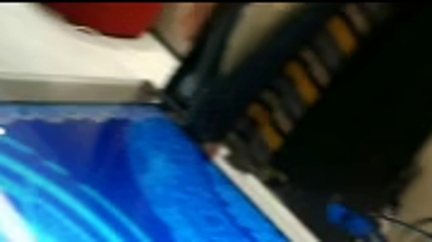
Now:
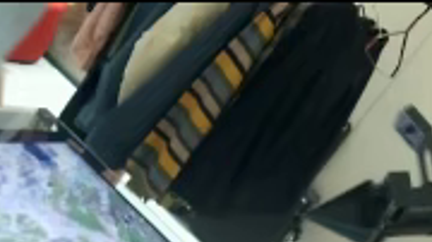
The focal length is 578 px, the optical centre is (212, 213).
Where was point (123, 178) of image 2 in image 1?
[221, 151]
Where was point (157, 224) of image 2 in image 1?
[251, 197]
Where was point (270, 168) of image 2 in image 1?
[373, 139]
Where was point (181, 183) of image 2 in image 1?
[278, 155]
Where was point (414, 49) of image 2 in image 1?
out of view
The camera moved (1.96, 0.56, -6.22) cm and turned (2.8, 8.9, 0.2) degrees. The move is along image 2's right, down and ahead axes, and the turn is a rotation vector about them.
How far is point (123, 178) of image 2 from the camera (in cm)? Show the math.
Same point in image 1: (221, 151)
Lens distortion: small
Without the rotation = (221, 151) rotated by (-2.8, -8.9, -0.2) degrees = (131, 179)
Disparity in x = 131 - 123 = 8 px, too small to triangulate
Estimated depth: about 127.6 cm
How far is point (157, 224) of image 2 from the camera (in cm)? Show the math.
Same point in image 1: (251, 197)
Lens distortion: small
Without the rotation = (251, 197) rotated by (-2.8, -8.9, -0.2) degrees = (161, 225)
Disparity in x = 161 - 157 = 4 px, too small to triangulate
Estimated depth: about 120.1 cm
